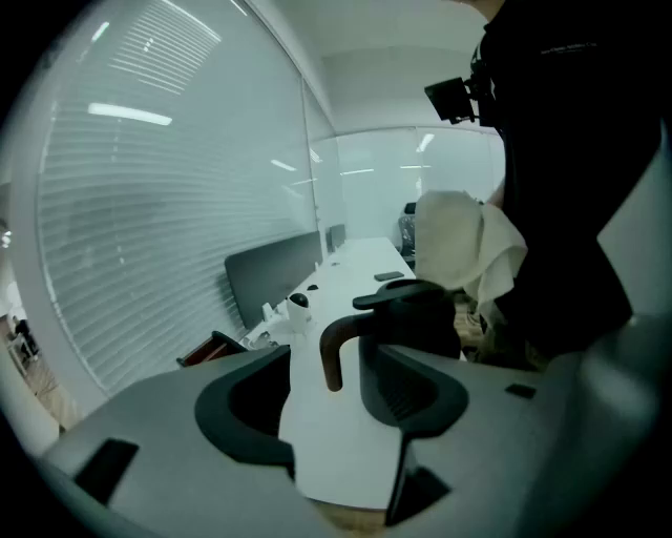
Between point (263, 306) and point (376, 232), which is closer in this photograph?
point (263, 306)

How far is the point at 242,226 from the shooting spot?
0.495 metres

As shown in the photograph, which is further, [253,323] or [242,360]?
[253,323]

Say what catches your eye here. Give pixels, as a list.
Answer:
- handle (334, 353)

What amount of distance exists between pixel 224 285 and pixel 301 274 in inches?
17.28

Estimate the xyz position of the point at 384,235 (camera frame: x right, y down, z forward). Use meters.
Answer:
(0.693, -0.472, 2.191)

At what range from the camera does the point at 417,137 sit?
5.503 ft

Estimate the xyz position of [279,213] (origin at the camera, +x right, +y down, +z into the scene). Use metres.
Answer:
(-0.271, -0.264, 0.713)

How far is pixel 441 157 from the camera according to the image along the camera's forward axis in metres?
1.691

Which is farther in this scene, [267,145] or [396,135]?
[396,135]

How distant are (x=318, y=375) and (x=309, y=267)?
67.9cm

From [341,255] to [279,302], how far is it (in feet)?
2.638

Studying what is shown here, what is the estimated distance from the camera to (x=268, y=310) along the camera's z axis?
20.98 inches

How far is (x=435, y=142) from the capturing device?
64.64 inches

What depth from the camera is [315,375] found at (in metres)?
0.301

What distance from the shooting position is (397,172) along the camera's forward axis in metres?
1.896

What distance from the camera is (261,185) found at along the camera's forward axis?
0.578 m

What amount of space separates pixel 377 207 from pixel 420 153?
0.995 meters
